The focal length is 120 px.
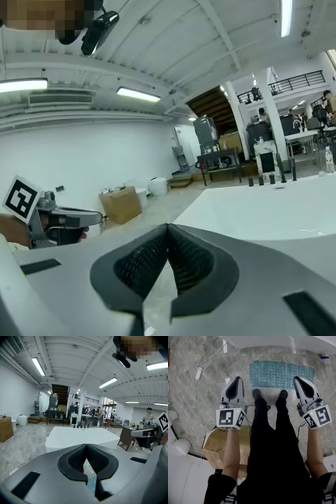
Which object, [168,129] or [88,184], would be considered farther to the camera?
[168,129]

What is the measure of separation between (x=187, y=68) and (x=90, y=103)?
89.84 inches

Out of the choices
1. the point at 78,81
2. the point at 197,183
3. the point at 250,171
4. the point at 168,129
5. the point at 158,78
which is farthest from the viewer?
the point at 168,129

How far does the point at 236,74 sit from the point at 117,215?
4418mm

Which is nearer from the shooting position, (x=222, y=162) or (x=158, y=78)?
(x=158, y=78)

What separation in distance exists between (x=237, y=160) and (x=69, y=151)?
156.11 inches

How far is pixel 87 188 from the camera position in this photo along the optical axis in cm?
256.6

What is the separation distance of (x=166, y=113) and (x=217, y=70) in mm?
2170

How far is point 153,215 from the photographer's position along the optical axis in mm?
2374

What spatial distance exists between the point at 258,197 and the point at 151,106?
3869 mm

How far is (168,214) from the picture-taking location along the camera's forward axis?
2.269m

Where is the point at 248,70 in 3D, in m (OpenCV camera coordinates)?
(1.980, -2.419, 2.210)

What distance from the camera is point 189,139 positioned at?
6.124m

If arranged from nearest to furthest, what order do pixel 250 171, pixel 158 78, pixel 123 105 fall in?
pixel 158 78 < pixel 250 171 < pixel 123 105

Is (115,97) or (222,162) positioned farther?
(222,162)

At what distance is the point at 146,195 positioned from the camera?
3.802m

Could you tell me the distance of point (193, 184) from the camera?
12.281 ft

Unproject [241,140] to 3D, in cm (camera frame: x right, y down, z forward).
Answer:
(198.5, -75.1, 299.1)

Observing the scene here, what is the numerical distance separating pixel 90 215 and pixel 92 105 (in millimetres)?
3452

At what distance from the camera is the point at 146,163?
12.944 feet

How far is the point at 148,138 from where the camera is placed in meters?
4.170

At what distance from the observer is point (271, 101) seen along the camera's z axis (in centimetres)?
211.3

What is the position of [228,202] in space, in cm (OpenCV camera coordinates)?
(57.0, 32.6, 107.3)
